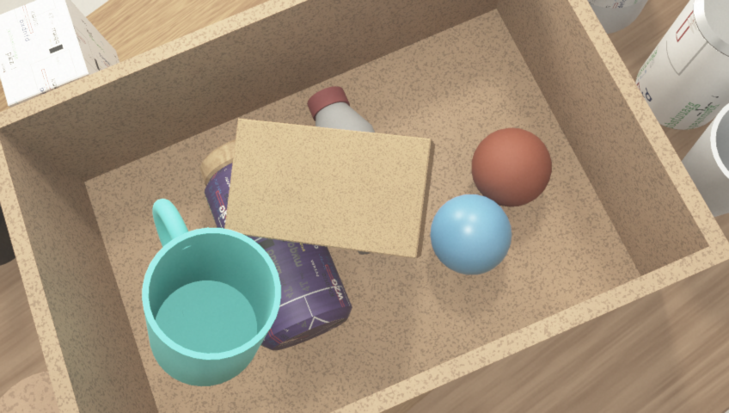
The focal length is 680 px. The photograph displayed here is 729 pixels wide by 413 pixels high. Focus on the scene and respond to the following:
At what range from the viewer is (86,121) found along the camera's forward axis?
45.9 cm

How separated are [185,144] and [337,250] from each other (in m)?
0.15

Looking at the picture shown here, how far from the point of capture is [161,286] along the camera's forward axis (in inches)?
15.46

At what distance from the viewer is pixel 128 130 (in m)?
0.49

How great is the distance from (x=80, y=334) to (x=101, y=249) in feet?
0.35

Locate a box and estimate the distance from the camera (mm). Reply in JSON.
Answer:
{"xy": [330, 187], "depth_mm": 407}

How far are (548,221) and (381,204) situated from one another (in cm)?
16.4

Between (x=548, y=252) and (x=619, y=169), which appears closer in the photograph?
(x=619, y=169)

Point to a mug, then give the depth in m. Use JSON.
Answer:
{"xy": [206, 299], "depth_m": 0.436}

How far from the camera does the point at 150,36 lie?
1.871 feet

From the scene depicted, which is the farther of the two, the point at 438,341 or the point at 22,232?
the point at 438,341

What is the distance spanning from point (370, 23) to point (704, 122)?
10.18 inches

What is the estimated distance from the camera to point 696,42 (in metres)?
0.42

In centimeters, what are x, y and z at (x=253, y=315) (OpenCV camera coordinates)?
(-7.2, 7.1, 44.0)

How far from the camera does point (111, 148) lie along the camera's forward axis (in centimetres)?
50.7

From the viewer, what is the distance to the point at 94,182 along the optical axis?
538mm

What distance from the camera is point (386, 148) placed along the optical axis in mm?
401

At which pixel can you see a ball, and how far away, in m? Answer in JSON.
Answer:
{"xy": [470, 234], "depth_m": 0.450}

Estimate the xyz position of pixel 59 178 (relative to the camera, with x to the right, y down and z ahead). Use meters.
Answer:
(-0.221, -0.020, 0.492)

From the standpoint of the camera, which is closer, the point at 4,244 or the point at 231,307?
the point at 231,307
